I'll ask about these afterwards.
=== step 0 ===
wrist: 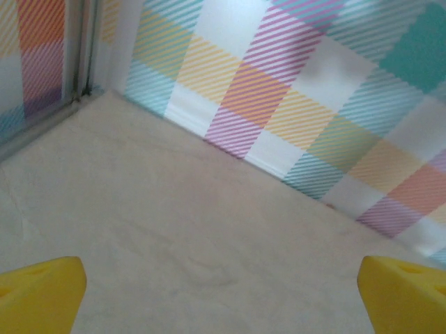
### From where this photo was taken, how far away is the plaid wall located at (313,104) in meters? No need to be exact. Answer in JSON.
{"estimate_m": 0.44}

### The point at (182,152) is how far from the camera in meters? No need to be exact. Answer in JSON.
{"estimate_m": 0.48}

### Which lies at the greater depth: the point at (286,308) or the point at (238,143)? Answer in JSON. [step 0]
{"estimate": "point at (238,143)"}

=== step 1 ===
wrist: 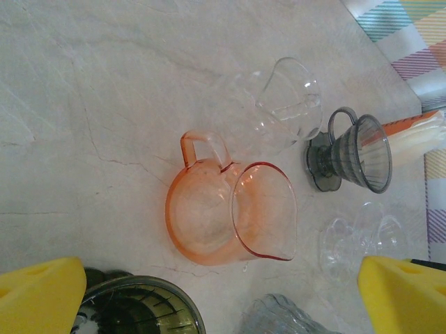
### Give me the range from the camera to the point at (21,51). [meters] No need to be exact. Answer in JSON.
{"estimate_m": 0.20}

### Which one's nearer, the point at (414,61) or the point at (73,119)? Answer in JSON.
{"estimate": "point at (73,119)"}

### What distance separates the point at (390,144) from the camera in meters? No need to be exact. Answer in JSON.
{"estimate_m": 0.46}

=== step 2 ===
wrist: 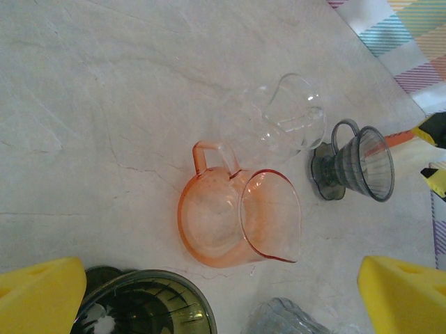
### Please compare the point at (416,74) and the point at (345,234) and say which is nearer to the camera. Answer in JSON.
{"estimate": "point at (345,234)"}

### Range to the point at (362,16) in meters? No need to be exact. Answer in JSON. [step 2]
{"estimate_m": 0.57}

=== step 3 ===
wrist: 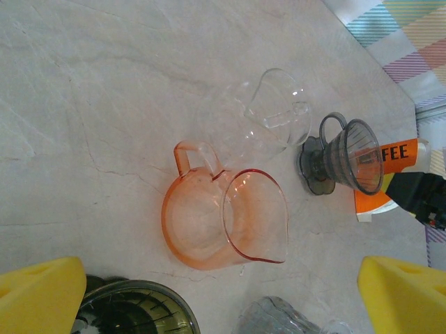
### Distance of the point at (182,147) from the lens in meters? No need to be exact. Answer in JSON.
{"estimate_m": 0.23}

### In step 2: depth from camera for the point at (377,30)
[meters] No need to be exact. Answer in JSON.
{"estimate_m": 0.59}

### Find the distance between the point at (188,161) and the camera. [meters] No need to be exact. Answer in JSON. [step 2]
{"estimate_m": 0.29}

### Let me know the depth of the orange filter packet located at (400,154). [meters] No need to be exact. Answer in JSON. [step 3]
{"estimate_m": 0.44}

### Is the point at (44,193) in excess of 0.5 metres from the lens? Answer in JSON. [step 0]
{"estimate": false}

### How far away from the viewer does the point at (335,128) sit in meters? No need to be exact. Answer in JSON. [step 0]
{"estimate_m": 0.46}

